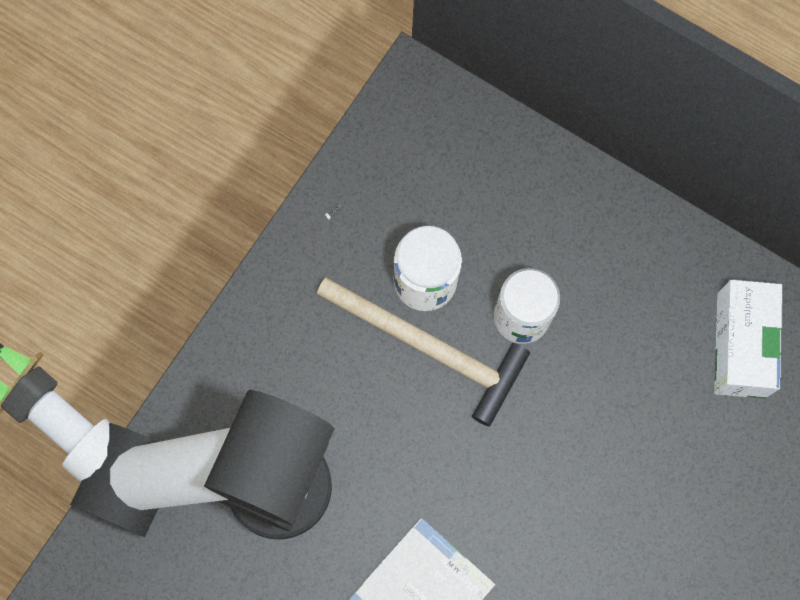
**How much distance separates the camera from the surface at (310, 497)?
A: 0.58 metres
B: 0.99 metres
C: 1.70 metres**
C

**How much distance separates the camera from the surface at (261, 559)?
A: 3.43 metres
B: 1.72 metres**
B

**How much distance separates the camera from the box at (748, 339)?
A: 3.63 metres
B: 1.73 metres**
B

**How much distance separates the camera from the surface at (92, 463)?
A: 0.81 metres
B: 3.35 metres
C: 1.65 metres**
C

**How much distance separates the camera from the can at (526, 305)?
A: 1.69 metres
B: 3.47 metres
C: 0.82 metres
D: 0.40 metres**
A

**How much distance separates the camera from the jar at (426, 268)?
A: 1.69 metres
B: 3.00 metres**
A

